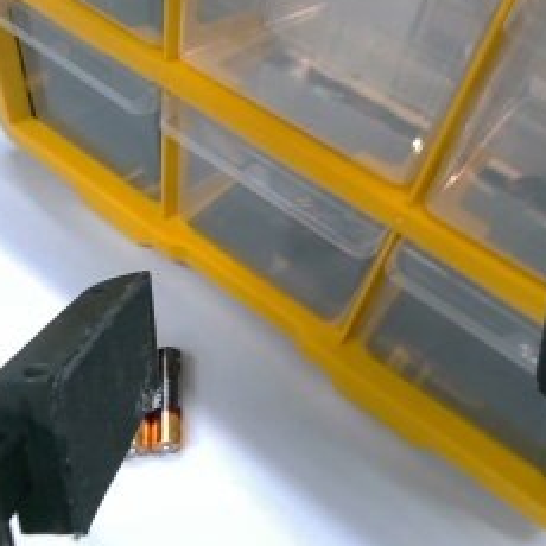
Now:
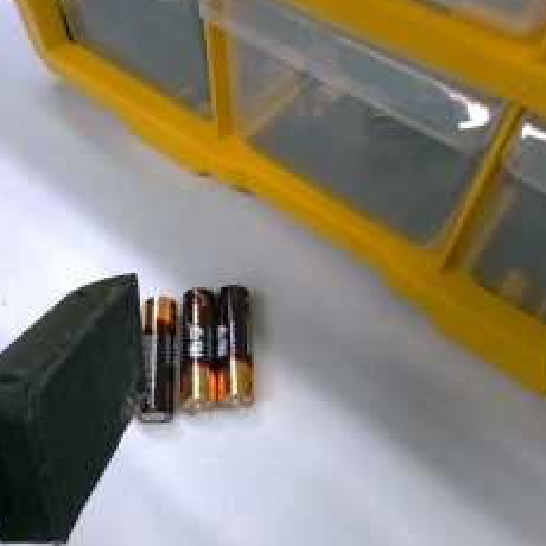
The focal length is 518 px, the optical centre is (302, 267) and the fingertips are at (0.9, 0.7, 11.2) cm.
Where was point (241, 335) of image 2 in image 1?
[173, 391]
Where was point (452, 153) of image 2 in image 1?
[349, 258]
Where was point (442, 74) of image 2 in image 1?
[343, 202]
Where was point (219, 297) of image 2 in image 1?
[156, 357]
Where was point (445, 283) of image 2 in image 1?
[344, 354]
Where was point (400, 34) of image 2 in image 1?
[313, 169]
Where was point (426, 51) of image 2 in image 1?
[331, 184]
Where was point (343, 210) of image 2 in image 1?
[264, 287]
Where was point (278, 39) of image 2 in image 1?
[221, 156]
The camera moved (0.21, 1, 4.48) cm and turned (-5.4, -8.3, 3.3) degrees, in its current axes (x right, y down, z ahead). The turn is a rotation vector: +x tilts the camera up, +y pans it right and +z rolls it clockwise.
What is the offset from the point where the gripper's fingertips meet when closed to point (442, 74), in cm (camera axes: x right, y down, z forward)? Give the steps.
In image 1: (343, 202)
Lens distortion: small
With the camera's turn undone = (343, 202) rotated by (5.4, 8.3, -3.3) degrees = (416, 145)
Parallax in y = 145 − 74 = 71 px
Pixels from centre = 145 − 267 = -122 px
Depth = (focal length × move down − pixels from centre × move ahead) / parallax = (518 × 1 − (-122) × 4.48) / 71 = (518 − (-546.56)) / 71 = 1064.56 / 71 = 15.0 cm
Right of the camera = (x − centre x) × depth / focal length = (442 − 302) × 15.0 / 518 = 4.1 cm
Down from the camera = (y − centre y) × depth / focal length = (74 − 267) × 15.0 / 518 = -5.6 cm
Offset = (right, down, depth) − fingertips = (4.1, -5.6, 15.0) − (0.9, 0.7, 11.2) = (3.2, -6.3, 3.8) cm
Would closing now pinch that exact spot? no
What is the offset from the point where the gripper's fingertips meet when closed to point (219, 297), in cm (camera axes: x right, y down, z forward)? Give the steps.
In image 1: (156, 357)
Lens distortion: small, but the shift is too small to rely on once the turn is undone
Estimated depth ≈ 21.3 cm
Right of the camera = (x − centre x) × depth / focal length = (219 − 302) × 21.3 / 518 = -3.4 cm
Down from the camera = (y − centre y) × depth / focal length = (297 − 267) × 21.3 / 518 = 1.2 cm
Offset = (right, down, depth) − fingertips = (-3.4, 1.2, 21.3) − (0.9, 0.7, 11.2) = (-4.3, 0.5, 10.1) cm
Would closing now pinch that exact spot? no
